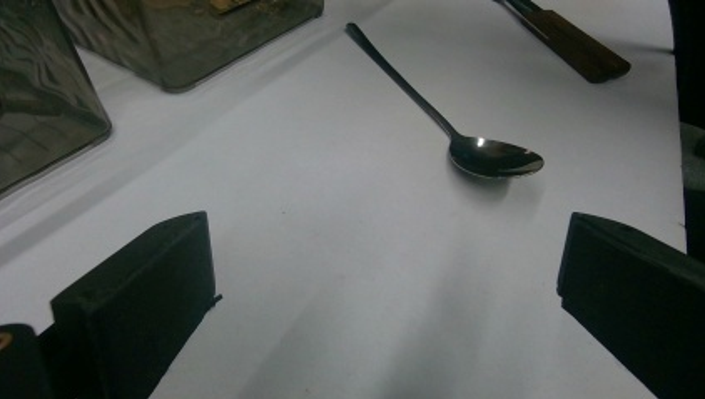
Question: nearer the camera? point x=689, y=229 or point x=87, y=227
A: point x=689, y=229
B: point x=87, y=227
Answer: B

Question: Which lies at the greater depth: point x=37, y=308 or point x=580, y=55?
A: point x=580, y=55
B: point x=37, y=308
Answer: A

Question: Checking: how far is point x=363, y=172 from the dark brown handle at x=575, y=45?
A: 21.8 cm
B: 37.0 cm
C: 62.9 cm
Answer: A

